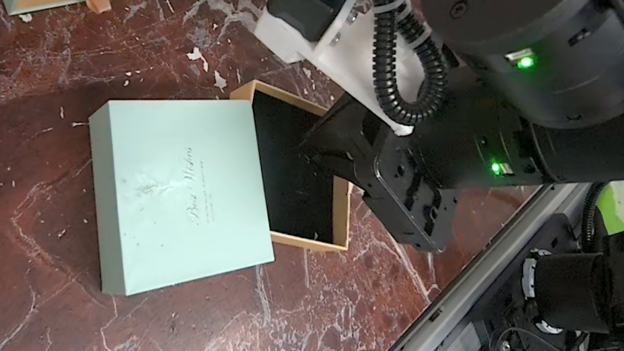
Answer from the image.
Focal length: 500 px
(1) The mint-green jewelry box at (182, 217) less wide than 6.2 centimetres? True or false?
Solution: false
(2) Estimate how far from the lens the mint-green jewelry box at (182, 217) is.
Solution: 26.7 centimetres
